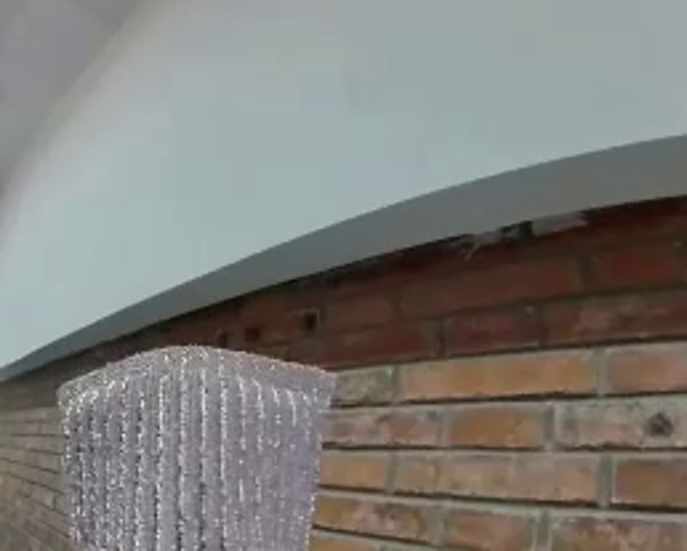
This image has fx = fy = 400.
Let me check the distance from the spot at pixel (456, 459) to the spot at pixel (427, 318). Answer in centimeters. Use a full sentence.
The vector from the spot at pixel (456, 459) to the spot at pixel (427, 318) has a length of 19.2 centimeters.
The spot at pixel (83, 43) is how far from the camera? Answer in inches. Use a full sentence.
The distance from the camera to the spot at pixel (83, 43) is 71.1 inches.
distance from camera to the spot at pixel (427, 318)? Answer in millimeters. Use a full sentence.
The range from the camera to the spot at pixel (427, 318) is 586 millimeters.
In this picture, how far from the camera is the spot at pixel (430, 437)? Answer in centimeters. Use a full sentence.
The spot at pixel (430, 437) lies at roughly 50.6 centimeters from the camera.
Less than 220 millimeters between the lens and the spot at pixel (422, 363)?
No.
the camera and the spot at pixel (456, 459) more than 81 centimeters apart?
No.
